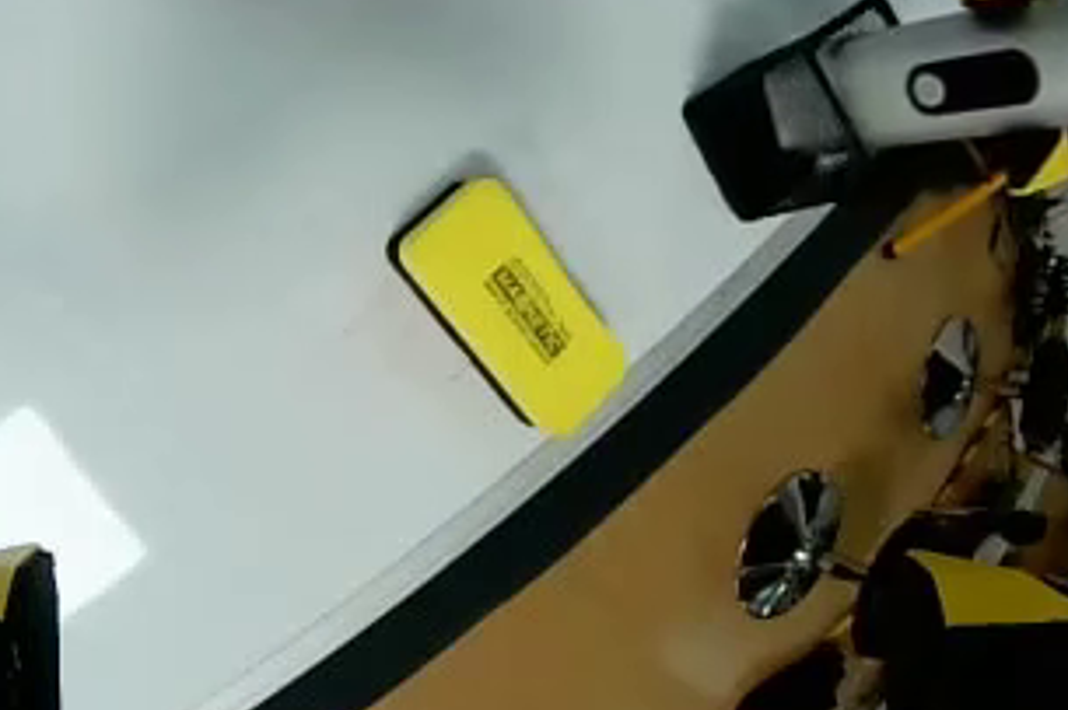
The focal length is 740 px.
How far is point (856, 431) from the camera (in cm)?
165.2
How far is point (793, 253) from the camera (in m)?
0.403
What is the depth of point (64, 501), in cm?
24.1
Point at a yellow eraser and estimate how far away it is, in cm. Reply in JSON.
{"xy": [474, 257], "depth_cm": 28.5}
